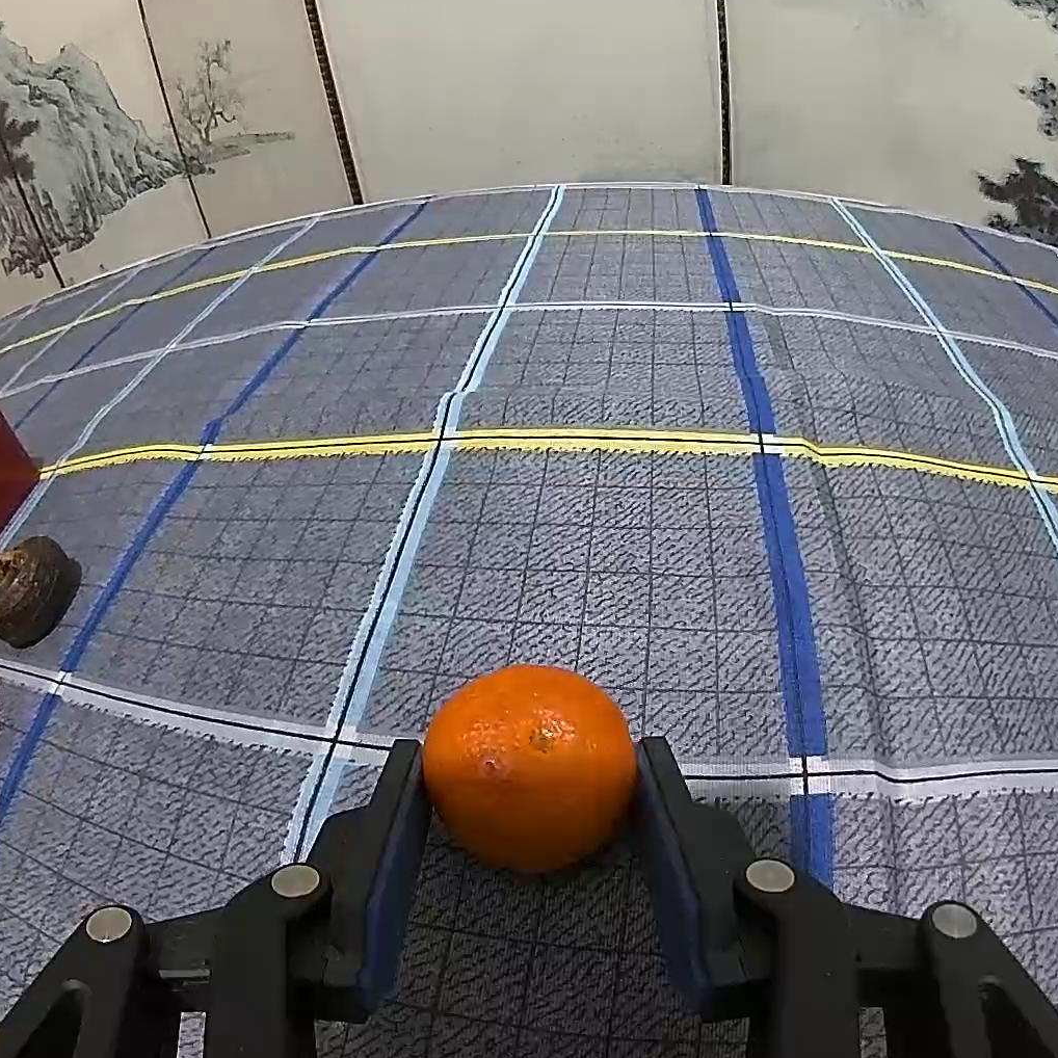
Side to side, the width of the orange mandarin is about 3.7 cm.
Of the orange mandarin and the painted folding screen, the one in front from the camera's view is the orange mandarin.
